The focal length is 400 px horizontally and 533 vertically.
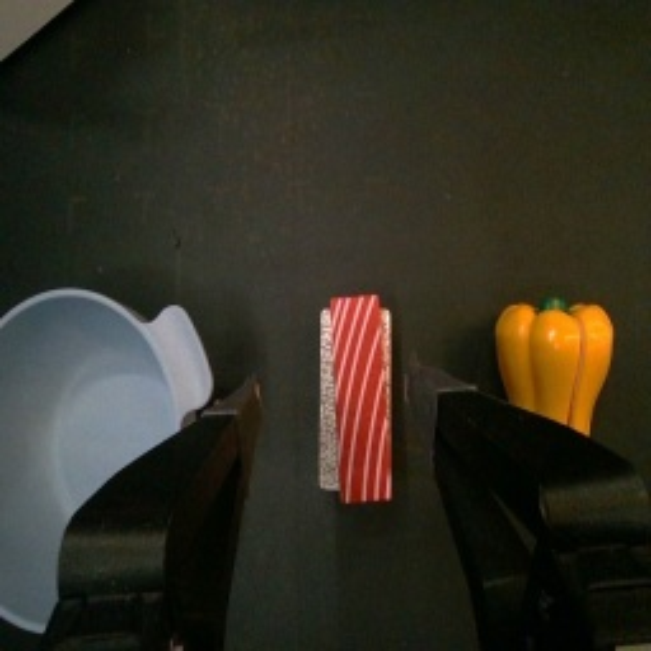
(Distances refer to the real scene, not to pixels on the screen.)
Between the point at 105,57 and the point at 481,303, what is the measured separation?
0.24 meters

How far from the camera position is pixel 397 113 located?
220 mm

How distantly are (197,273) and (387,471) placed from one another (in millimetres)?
129

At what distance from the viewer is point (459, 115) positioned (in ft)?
0.71

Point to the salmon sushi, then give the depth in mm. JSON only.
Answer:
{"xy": [354, 436], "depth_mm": 182}

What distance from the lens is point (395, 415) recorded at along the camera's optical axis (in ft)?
0.68

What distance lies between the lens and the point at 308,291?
214 mm

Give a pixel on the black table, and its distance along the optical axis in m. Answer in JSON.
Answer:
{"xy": [303, 153], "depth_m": 0.220}

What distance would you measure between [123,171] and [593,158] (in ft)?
0.86

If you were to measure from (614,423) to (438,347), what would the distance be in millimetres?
94

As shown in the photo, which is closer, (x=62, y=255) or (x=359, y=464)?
(x=359, y=464)

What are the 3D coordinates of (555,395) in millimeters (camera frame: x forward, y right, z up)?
(170, 99, -22)

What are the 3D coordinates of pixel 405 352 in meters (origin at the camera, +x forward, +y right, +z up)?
(0.209, 0.041, -0.009)

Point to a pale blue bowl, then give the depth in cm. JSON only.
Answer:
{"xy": [90, 420], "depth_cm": 20.1}

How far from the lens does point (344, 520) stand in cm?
20.6

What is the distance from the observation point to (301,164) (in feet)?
0.72

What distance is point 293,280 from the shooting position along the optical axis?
215 millimetres

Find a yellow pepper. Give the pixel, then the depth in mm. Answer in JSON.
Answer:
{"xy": [553, 364], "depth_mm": 169}

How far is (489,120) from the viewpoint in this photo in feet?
0.71
